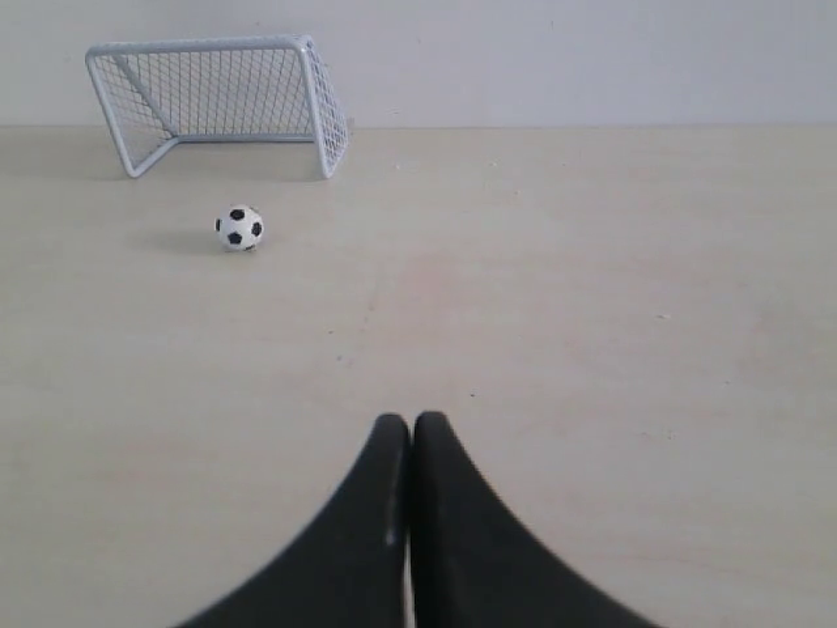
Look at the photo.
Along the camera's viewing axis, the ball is 49cm out.
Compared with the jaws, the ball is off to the left.
